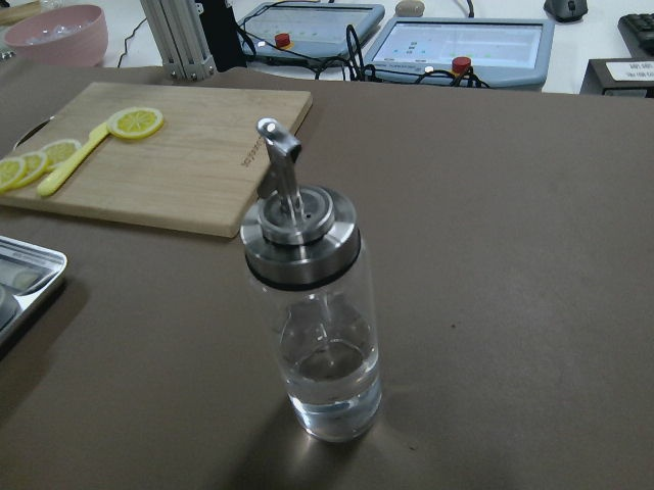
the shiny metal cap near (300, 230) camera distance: 0.200 meters
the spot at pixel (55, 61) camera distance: 0.899 meters
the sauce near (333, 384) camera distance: 0.252 meters
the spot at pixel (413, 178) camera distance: 0.468 meters
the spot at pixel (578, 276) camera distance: 0.366 meters
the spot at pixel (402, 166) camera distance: 0.482 meters
